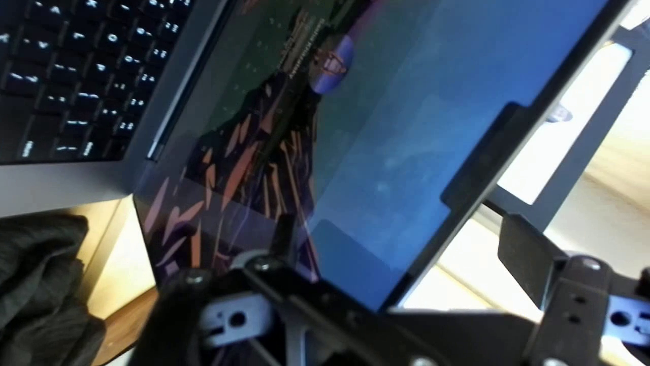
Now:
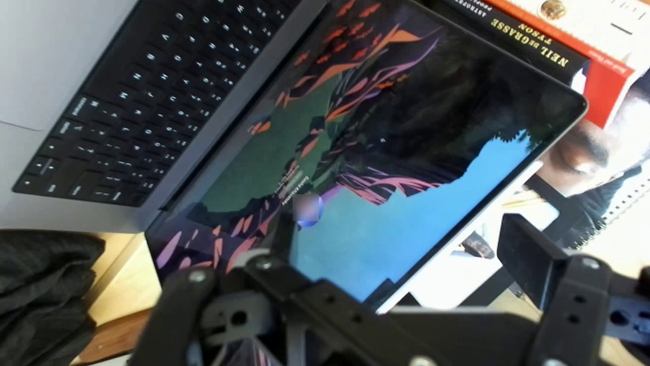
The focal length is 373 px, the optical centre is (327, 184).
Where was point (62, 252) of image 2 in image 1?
[33, 244]
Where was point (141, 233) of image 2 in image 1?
[128, 196]
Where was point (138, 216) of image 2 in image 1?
[122, 175]
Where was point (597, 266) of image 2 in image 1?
on the gripper
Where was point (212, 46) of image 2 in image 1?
out of view
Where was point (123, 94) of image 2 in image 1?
out of view
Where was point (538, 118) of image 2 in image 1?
out of view
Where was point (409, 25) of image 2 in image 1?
out of view
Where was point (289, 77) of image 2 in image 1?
out of view
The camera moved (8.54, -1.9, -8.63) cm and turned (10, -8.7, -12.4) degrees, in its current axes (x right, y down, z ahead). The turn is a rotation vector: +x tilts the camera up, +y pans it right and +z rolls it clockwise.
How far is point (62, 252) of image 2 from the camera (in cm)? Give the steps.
In image 1: (33, 244)
Lens distortion: small
With the camera's turn undone = (33, 244) rotated by (-10, 8.7, 12.4) degrees = (97, 248)
Shift in x = 97 - 62 = 35 px
Pixels from centre = 97 - 327 = -230 px
Depth = (focal length × move right - pixels from centre × move ahead) / shift = (373 × 8.54 - (-230) × (-8.63)) / 35 = (3185.42 - 1984.9) / 35 = 1200.52 / 35 = 34.3 cm
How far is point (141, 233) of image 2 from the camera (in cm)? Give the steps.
In image 1: (128, 196)
Lens distortion: small
With the camera's turn undone = (128, 196) rotated by (-10, 8.7, 12.4) degrees = (189, 224)
Shift in x = 189 - 141 = 48 px
Pixels from centre = 189 - 327 = -138 px
Depth = (focal length × move right - pixels from centre × move ahead) / shift = (373 × 8.54 - (-138) × (-8.63)) / 48 = (3185.42 - 1190.94) / 48 = 1994.48 / 48 = 41.6 cm
